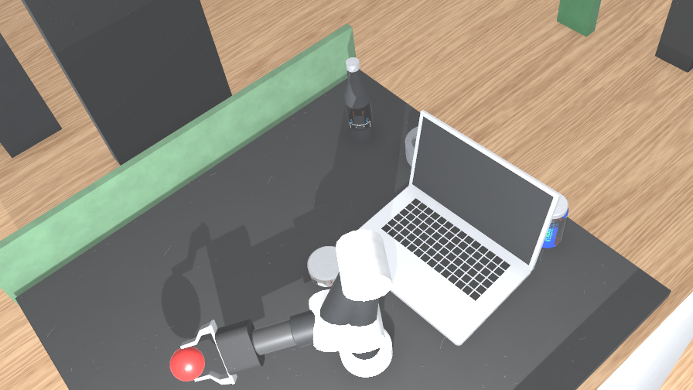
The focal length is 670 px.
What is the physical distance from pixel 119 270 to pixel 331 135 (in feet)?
1.942

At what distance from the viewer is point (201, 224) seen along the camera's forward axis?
1.550 metres

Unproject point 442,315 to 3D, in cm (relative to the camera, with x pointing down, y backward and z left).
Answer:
(23.7, -132.7, -19.0)

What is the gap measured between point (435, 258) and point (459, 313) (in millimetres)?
134

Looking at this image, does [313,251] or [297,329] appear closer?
[297,329]

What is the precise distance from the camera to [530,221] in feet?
4.282

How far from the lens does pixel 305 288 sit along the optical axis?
1.414 metres

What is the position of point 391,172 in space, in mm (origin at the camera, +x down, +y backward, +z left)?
(-52, -1580, -106)

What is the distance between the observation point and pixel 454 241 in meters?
1.428

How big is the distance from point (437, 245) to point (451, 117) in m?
1.398

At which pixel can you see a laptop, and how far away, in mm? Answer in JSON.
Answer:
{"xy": [462, 230], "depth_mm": 1445}

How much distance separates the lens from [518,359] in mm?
1267

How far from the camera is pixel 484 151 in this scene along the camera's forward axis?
1313mm

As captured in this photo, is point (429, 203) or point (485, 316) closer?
point (485, 316)

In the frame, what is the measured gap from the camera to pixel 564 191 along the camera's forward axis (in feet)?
8.030

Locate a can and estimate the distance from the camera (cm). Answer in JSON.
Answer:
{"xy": [323, 266], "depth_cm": 140.1}

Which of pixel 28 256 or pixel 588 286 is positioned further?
pixel 28 256

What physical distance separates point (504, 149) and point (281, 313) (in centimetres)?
148.8

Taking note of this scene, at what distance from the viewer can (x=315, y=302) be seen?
119.5 cm
